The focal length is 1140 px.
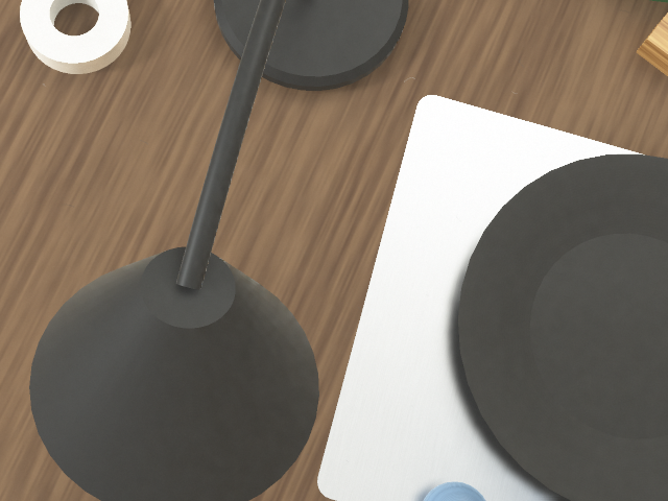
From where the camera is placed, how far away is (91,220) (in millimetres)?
736

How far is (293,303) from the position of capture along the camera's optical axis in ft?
2.410

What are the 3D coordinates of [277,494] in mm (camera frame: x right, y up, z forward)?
(-35, -150, 707)

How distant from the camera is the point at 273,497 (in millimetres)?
706

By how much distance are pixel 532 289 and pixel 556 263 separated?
0.081 feet

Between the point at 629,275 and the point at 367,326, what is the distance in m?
0.177

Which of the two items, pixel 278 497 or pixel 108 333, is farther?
pixel 278 497

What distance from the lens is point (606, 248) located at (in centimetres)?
75.5

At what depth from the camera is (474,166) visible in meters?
0.765

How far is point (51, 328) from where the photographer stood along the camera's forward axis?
1.813 feet

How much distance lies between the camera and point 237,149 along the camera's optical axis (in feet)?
1.586

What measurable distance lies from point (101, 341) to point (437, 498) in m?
0.267

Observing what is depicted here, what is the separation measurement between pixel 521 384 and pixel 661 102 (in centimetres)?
22.3

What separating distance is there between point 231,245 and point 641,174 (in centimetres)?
27.4

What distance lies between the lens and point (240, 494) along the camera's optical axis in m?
0.527

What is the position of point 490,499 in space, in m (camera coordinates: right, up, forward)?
(0.098, -0.156, 0.716)

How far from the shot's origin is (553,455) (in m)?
0.711

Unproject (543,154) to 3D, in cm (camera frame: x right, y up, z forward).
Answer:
(14.1, 6.4, 77.1)

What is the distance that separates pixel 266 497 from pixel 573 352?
0.710ft

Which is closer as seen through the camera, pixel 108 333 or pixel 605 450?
pixel 108 333
